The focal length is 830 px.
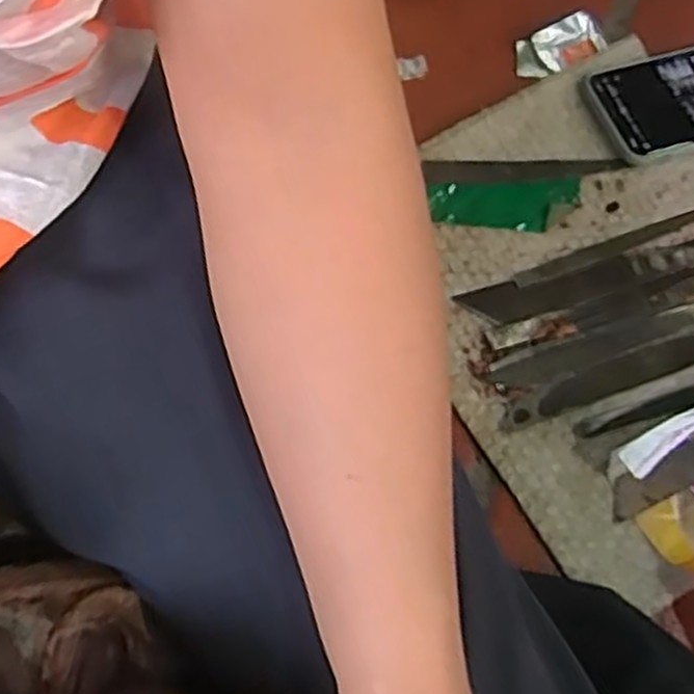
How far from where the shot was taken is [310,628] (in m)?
0.304

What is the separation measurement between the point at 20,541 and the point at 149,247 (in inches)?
6.68

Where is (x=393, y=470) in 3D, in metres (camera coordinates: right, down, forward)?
(0.013, 0.035, 0.263)

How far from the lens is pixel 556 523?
0.502m

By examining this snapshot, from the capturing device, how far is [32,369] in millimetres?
294

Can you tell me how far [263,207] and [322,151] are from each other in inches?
0.99

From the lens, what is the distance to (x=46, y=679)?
1.011 feet

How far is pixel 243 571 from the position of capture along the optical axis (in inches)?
11.94

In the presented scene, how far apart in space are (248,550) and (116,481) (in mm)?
52

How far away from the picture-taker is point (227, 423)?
292 mm

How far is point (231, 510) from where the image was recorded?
298mm

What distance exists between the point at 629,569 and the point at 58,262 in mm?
358

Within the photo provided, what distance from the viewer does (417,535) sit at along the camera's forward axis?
0.891 feet

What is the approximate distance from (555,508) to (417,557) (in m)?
0.251

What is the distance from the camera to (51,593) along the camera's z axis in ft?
1.050

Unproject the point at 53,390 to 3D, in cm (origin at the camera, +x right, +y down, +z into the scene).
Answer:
(-10.5, 1.4, 29.4)

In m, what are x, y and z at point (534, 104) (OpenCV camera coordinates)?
(0.133, -0.177, 0.590)
